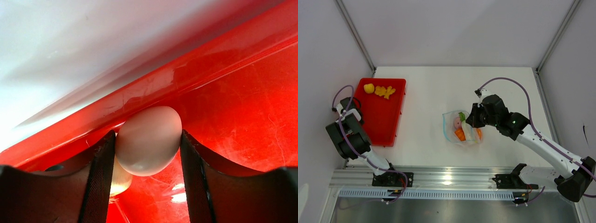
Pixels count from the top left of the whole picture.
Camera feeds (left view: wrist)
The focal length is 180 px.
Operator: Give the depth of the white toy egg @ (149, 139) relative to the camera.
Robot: 12.2 cm
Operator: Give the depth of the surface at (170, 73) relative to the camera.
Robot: 8.5 cm
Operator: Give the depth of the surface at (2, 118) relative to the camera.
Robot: 20.2 cm
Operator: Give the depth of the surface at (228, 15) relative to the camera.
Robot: 13.0 cm
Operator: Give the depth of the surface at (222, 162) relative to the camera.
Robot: 8.2 cm
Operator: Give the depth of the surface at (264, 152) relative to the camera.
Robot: 14.5 cm
